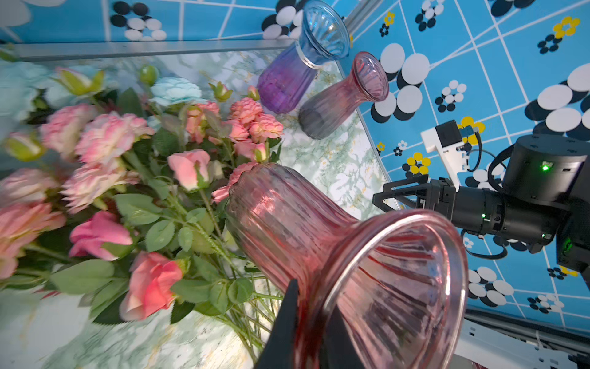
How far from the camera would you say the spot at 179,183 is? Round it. Approx. 12 inches
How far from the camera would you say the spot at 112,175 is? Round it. Approx. 10 inches
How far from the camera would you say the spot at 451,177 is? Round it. Approx. 11 inches
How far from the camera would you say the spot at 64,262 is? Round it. Approx. 10 inches
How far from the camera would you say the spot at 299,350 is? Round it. Approx. 3 inches
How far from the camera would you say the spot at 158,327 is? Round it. Approx. 13 inches
